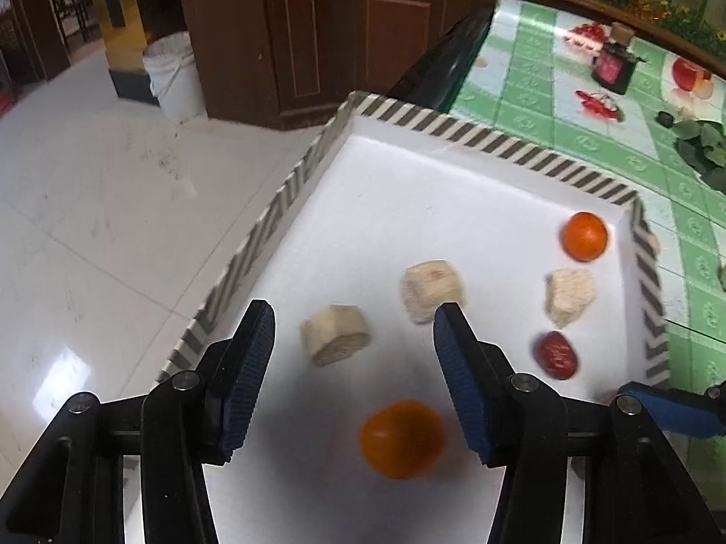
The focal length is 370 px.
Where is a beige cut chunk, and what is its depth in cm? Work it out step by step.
Pixel: (429, 284)
Endpoints: (403, 301), (459, 276)
Size in pixels = √((459 − 403)² + (301 − 276)²) = 61 px
True size ≈ 3.0 cm
Depth = focal length × true size ÷ size in pixels = 370 × 3.0 ÷ 61 = 18.2 cm
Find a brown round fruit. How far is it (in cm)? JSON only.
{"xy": [402, 440], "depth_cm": 12.0}
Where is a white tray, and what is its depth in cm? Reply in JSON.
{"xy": [315, 532], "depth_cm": 11.5}
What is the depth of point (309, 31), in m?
1.277
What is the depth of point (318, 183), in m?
0.236
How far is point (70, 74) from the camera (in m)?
2.284
